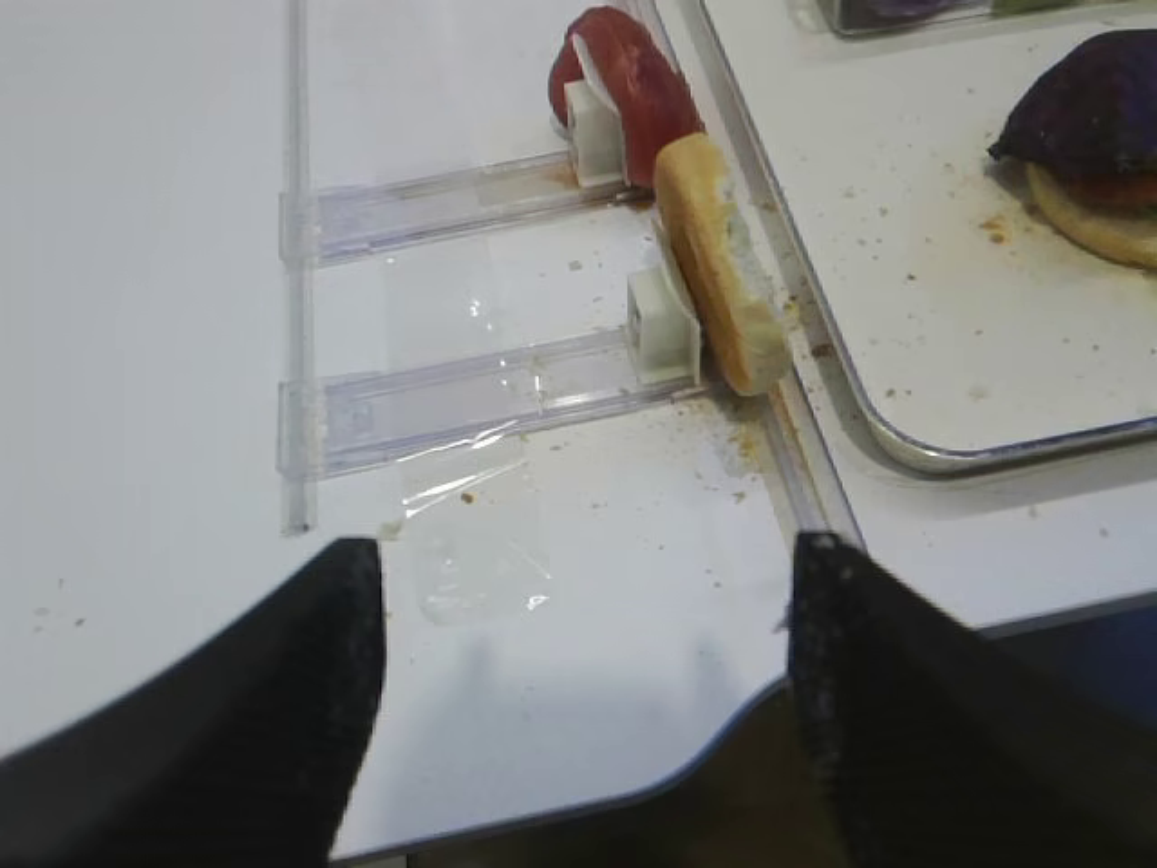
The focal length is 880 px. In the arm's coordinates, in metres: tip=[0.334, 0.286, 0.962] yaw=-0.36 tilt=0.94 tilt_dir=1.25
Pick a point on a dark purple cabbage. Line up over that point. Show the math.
Dark purple cabbage: pixel (1081, 122)
Where the gripper would land: (615, 788)
Error right in the image ≈ 0.176 m
Error up in the image ≈ 0.209 m
Image right, in the arm's axes = (cos(yaw), sin(yaw)) = (cos(-0.36), sin(-0.36)) = (0.936, -0.352)
Image up, in the arm's axes = (-sin(yaw), cos(yaw)) = (0.352, 0.936)
Move = error right · image right + error up · image up = 0.176 · (0.936, -0.352) + 0.209 · (0.352, 0.936) = (0.238, 0.134) m
New position = tip + move = (0.334, 0.286) + (0.238, 0.134) = (0.572, 0.420) m
Length of the move = √(0.238² + 0.134²) = 0.273 m
Lined up before moving (within 0.02 m)? 0.273 ≥ 0.02, so no
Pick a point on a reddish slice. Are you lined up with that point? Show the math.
Reddish slice: pixel (648, 91)
Where the gripper would land: (615, 788)
Error right in the image ≈ 0.022 m
Error up in the image ≈ 0.237 m
Image right, in the arm's axes = (cos(yaw), sin(yaw)) = (cos(-0.36), sin(-0.36)) = (0.936, -0.352)
Image up, in the arm's axes = (-sin(yaw), cos(yaw)) = (0.352, 0.936)
Move = error right · image right + error up · image up = 0.022 · (0.936, -0.352) + 0.237 · (0.352, 0.936) = (0.104, 0.214) m
New position = tip + move = (0.334, 0.286) + (0.104, 0.214) = (0.438, 0.500) m
Length of the move = √(0.104² + 0.214²) = 0.238 m
Lined up (within 0.02 m)? 0.238 ≥ 0.02, so no
